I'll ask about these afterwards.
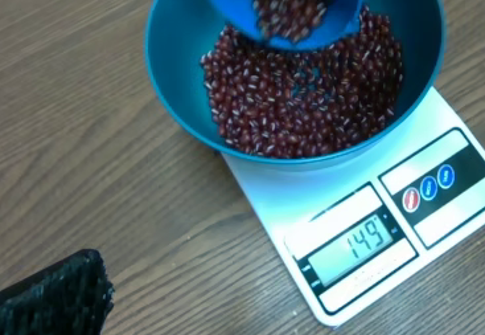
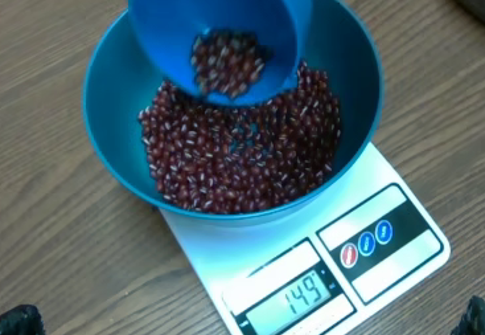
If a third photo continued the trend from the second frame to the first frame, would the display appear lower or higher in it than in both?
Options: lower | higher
higher
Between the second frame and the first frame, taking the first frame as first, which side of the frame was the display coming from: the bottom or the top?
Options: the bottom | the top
the top
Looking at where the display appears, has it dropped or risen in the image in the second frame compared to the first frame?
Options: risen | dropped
dropped
